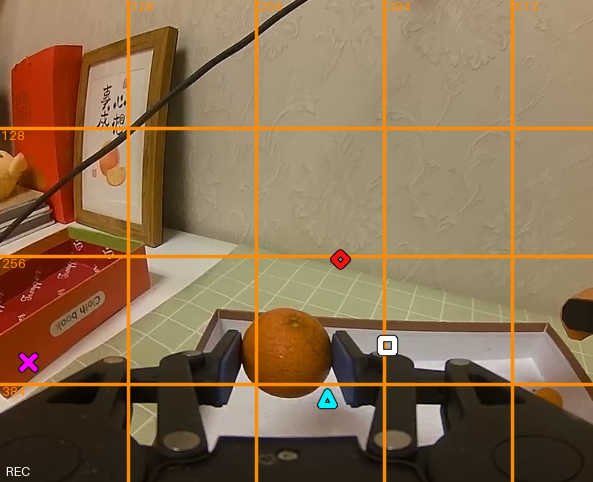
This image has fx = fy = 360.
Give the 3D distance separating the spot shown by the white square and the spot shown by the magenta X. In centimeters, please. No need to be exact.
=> Around 34 cm.
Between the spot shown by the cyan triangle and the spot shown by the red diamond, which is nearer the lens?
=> The spot shown by the cyan triangle.
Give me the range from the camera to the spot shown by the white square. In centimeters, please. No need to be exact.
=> Around 31 cm.
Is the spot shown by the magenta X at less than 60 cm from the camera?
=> Yes.
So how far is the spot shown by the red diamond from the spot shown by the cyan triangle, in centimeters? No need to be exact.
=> Around 26 cm.
